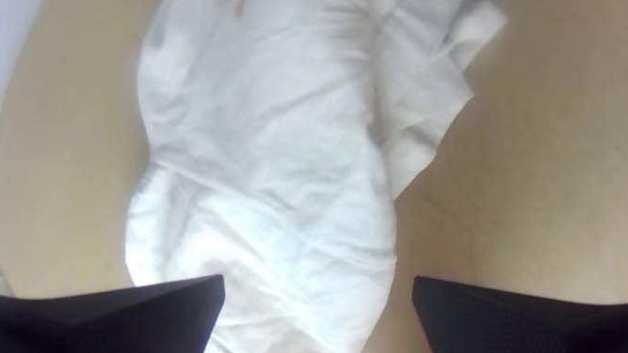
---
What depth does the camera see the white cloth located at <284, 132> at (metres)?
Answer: Seen from the camera, the white cloth located at <284, 132> lies at a depth of 0.145 m.
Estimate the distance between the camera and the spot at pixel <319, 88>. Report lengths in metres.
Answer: Relative to the camera, the spot at pixel <319, 88> sits at a depth of 0.140 m.
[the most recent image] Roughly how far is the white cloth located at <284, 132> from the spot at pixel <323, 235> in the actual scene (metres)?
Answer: The 3D distance between the white cloth located at <284, 132> and the spot at pixel <323, 235> comes to 0.050 m.
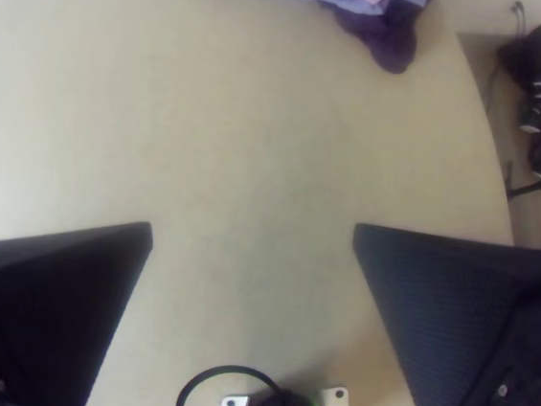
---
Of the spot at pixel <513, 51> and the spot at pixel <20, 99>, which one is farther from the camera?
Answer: Comparing the spot at pixel <20, 99> with the spot at pixel <513, 51>, the object at greater depth is the spot at pixel <513, 51>.
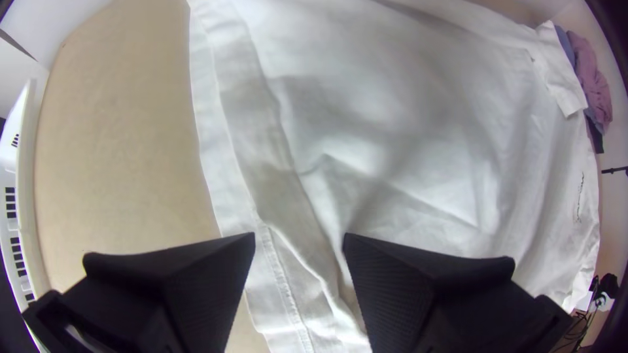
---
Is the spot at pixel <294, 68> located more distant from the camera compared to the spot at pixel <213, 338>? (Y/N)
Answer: Y
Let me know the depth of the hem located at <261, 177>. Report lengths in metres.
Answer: Along the camera's viewing axis, the hem located at <261, 177> is 0.121 m out.
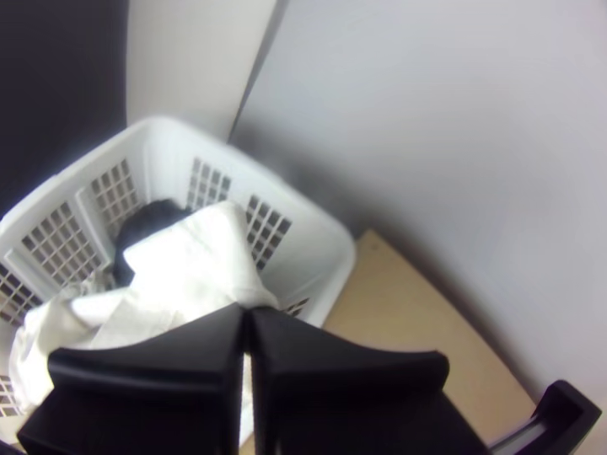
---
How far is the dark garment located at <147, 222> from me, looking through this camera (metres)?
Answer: In this image, the depth of the dark garment located at <147, 222> is roughly 0.478 m.
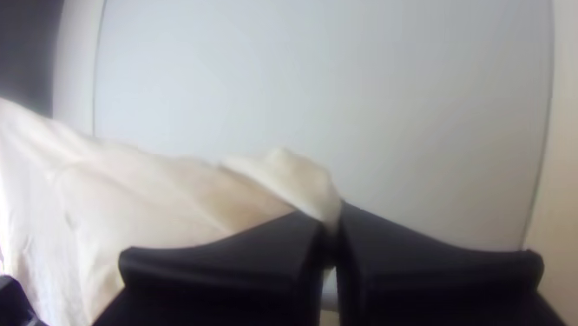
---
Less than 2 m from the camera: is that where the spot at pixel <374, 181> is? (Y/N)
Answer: Y
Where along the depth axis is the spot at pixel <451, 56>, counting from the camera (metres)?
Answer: Seen from the camera, the spot at pixel <451, 56> lies at a depth of 0.718 m.
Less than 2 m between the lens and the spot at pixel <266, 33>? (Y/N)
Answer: Y
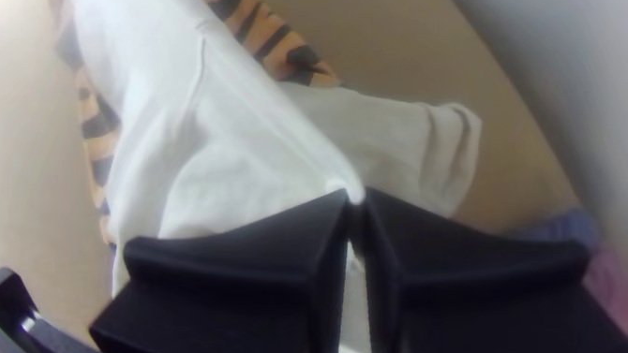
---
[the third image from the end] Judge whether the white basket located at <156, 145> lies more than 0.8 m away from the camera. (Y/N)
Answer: N
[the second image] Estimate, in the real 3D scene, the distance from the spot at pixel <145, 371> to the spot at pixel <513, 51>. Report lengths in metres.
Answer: Measured point to point, the spot at pixel <145, 371> and the spot at pixel <513, 51> are 1.741 m apart.
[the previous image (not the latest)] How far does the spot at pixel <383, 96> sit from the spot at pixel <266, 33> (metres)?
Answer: distance from the spot at pixel <266, 33> to the spot at pixel <383, 96> is roughly 0.414 m
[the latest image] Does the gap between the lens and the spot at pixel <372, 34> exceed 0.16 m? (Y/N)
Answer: Y
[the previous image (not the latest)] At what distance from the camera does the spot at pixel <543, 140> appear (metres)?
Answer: The range from the camera to the spot at pixel <543, 140> is 0.674 m.
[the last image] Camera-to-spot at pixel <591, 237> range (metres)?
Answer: The camera sees the spot at pixel <591, 237> at a depth of 0.223 m.
